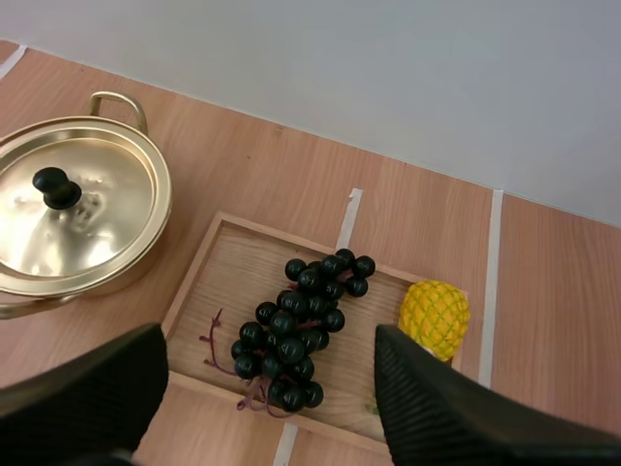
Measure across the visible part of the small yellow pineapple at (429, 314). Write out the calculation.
Real size: about 5.6 cm
Edge pixels: (403, 301), (465, 332)
Size in pixels = sqrt((465 - 403)^2 + (332 - 301)^2) = 69 px
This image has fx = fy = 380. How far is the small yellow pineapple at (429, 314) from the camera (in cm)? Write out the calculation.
Depth = focal length * real size / size in pixels = 380 * 5.6 / 69 = 30.8 cm
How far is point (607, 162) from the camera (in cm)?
37.2
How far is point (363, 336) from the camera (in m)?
0.352
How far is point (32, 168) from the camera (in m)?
0.322
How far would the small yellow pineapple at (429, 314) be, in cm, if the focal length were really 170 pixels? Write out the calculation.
Depth = focal length * real size / size in pixels = 170 * 5.6 / 69 = 13.8 cm
